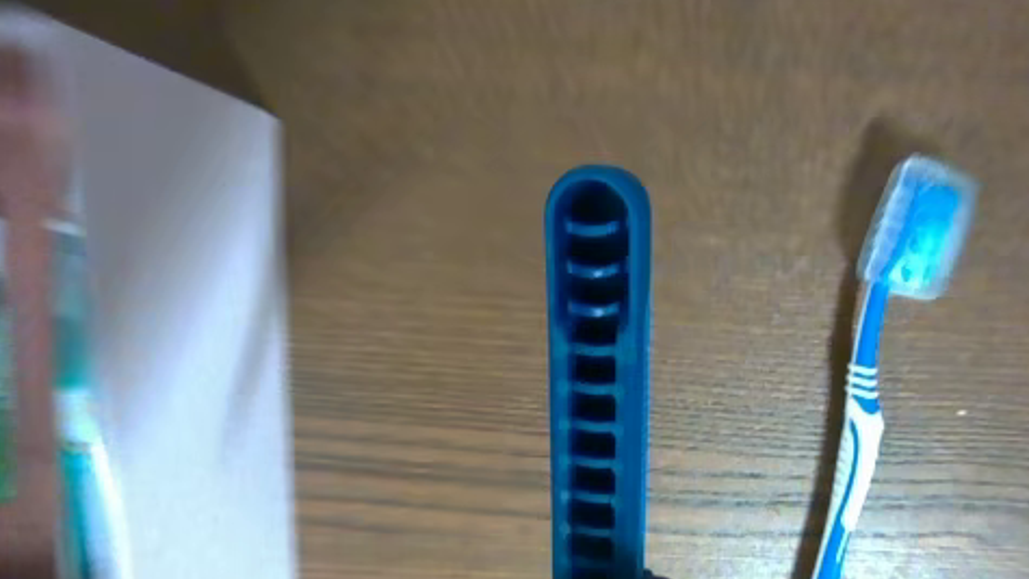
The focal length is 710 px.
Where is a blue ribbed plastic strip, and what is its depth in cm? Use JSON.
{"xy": [598, 202], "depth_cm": 8.3}
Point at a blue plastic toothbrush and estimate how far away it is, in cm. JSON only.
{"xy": [921, 220], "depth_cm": 19.9}
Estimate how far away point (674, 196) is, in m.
0.211
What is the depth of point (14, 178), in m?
0.207
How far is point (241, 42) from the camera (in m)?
0.202
